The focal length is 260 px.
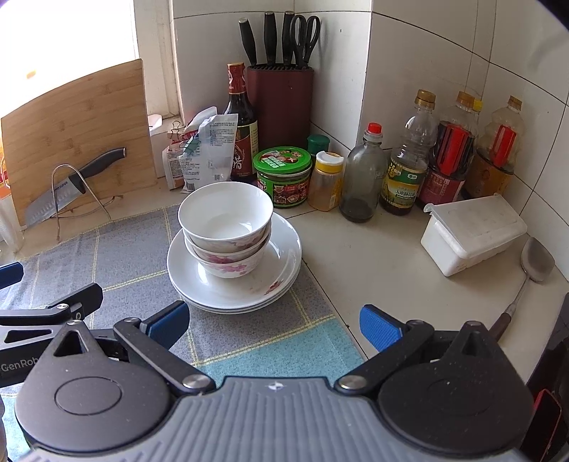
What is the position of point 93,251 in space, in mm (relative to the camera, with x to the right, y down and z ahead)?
(-333, 14, 398)

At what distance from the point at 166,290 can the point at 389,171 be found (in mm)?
414

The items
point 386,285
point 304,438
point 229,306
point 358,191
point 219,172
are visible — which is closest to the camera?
point 304,438

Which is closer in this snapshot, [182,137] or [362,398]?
[362,398]

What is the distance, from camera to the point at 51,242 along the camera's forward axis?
1.342 ft

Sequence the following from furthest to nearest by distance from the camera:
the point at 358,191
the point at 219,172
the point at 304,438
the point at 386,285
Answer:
1. the point at 219,172
2. the point at 358,191
3. the point at 386,285
4. the point at 304,438

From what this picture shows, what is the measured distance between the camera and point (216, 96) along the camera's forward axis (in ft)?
1.593

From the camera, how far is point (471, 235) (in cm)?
32.8

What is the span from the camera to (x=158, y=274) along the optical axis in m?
0.369

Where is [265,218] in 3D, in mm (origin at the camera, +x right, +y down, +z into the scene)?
(-13, -30, 304)

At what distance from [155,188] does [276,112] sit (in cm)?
30.2

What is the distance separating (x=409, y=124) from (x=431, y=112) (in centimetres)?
4.7

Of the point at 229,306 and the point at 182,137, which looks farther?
the point at 182,137

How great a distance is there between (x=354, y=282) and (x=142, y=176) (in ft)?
1.334

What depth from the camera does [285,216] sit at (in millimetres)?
462

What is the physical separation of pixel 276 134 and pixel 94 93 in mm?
369

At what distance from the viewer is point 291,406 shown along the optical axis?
0.156ft

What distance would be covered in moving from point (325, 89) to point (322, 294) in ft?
1.213

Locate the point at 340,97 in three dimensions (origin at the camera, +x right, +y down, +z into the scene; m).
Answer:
(0.112, -0.255, 0.400)

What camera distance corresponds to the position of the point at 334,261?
39.2 centimetres

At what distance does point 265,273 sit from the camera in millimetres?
347

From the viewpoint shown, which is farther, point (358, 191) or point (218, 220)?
point (358, 191)

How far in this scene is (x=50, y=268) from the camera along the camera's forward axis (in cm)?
36.2
